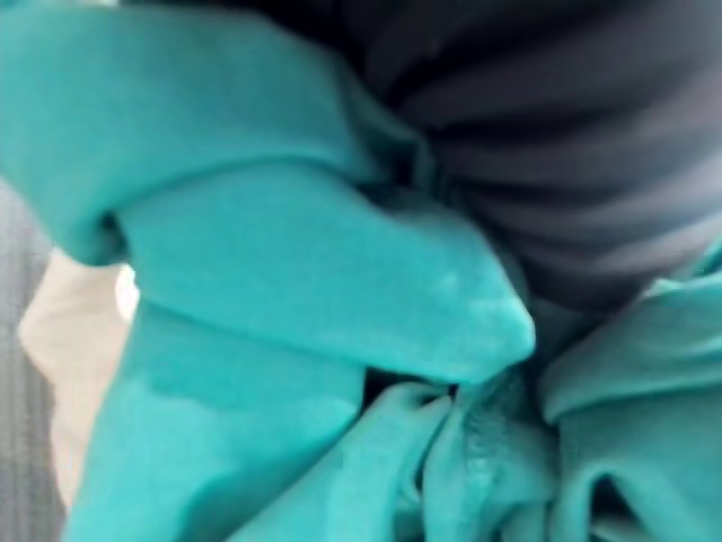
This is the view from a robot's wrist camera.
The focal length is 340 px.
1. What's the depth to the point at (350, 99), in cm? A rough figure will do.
6 centimetres
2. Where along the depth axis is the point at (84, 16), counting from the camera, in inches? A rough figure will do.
2 inches
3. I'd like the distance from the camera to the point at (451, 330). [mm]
61 millimetres
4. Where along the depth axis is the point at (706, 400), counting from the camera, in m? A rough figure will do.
0.06 metres
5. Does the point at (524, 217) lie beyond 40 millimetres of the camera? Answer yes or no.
yes
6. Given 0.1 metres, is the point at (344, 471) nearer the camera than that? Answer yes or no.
yes
